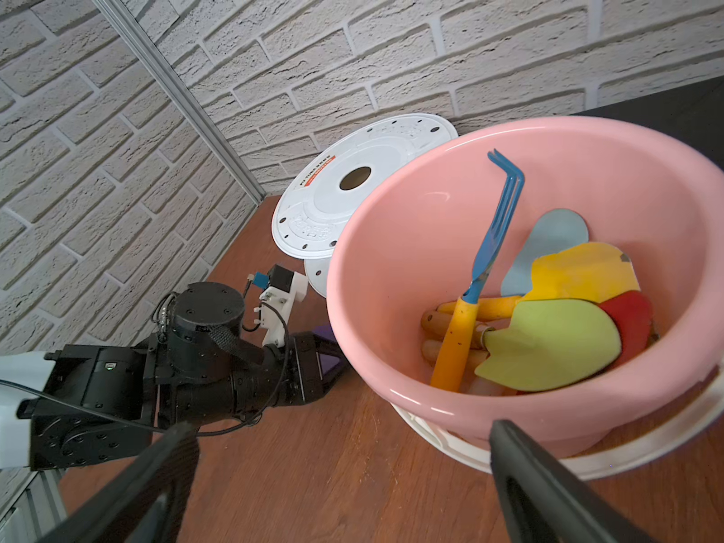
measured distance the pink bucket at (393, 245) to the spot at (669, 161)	18 centimeters
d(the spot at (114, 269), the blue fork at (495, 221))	75 centimeters
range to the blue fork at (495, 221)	25 centimeters
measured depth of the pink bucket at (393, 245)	28 centimeters
